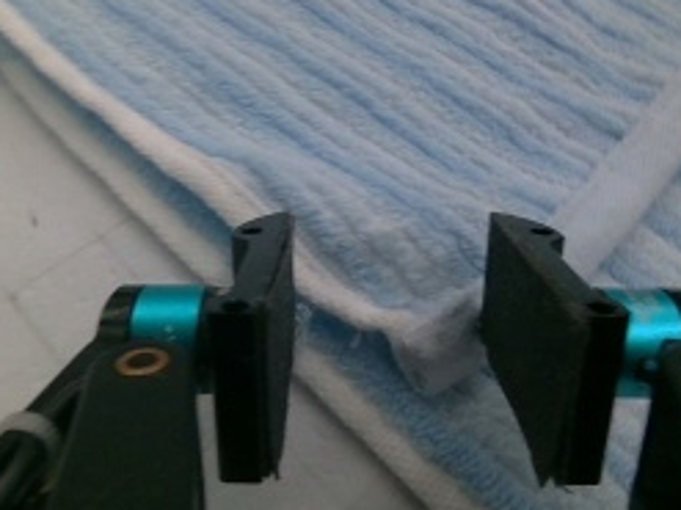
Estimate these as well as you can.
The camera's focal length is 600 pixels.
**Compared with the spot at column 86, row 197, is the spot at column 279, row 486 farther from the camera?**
No.

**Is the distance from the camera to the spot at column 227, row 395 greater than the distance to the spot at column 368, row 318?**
No.

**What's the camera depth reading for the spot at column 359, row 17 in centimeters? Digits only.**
17.2

